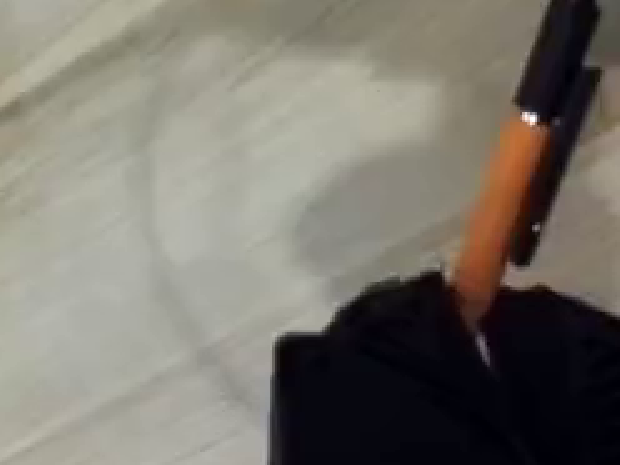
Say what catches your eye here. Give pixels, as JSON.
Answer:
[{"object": "orange pen", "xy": [516, 176]}]

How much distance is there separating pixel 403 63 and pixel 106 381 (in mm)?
192

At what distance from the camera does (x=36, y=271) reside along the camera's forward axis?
40.5 cm

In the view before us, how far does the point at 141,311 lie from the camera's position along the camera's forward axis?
1.315 feet

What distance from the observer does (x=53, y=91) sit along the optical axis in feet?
1.284

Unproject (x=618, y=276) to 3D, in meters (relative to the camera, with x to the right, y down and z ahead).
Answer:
(0.123, 0.018, 0.374)

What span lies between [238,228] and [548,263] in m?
0.129

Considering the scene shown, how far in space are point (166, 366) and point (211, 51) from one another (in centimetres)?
14.0

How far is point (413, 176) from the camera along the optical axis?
0.377 meters

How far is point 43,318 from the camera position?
1.337ft

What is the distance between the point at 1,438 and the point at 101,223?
0.116 meters

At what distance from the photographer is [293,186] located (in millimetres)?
384

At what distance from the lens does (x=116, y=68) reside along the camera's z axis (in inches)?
15.21

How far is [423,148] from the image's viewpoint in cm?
37.5

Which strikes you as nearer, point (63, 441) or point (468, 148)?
point (468, 148)

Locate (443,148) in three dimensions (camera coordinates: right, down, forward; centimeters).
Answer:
(5.4, -3.4, 37.4)
